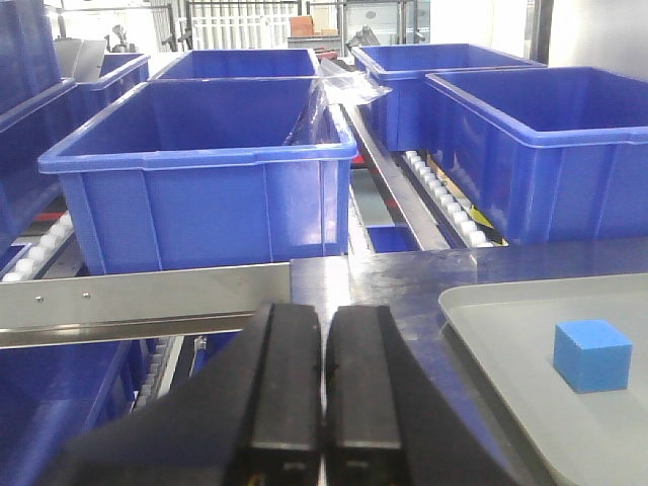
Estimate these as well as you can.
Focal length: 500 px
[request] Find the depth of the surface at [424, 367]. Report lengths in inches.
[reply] 15.2 in or so.
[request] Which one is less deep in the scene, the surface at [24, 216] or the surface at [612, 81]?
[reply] It looks like the surface at [24, 216] is nearer.
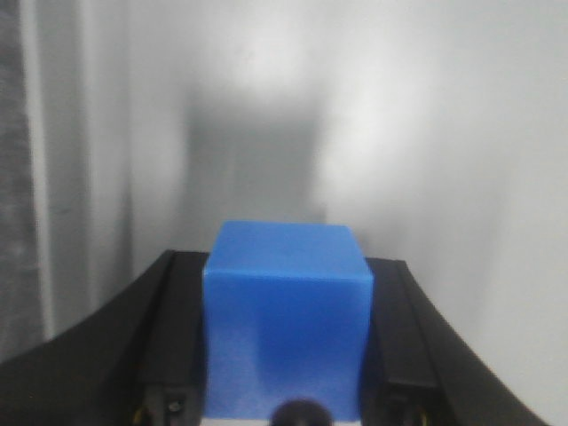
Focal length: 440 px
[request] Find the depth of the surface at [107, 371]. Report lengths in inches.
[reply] 2.6 in or so.
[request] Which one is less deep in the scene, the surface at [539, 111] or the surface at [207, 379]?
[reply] It looks like the surface at [207, 379] is nearer.
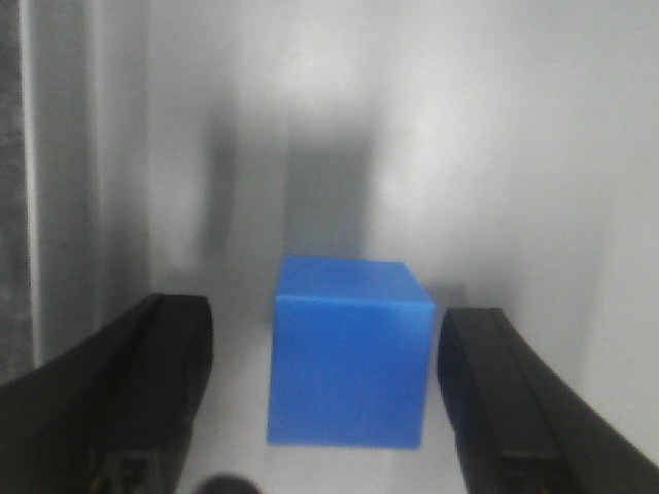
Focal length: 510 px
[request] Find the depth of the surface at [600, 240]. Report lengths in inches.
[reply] 5.6 in or so.
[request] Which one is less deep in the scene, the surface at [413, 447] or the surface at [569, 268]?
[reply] It looks like the surface at [413, 447] is nearer.
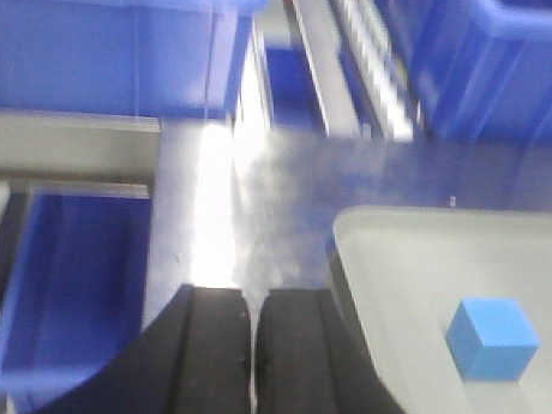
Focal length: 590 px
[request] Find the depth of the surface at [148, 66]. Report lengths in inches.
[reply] 20.7 in or so.
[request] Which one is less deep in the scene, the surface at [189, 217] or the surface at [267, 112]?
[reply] It looks like the surface at [189, 217] is nearer.
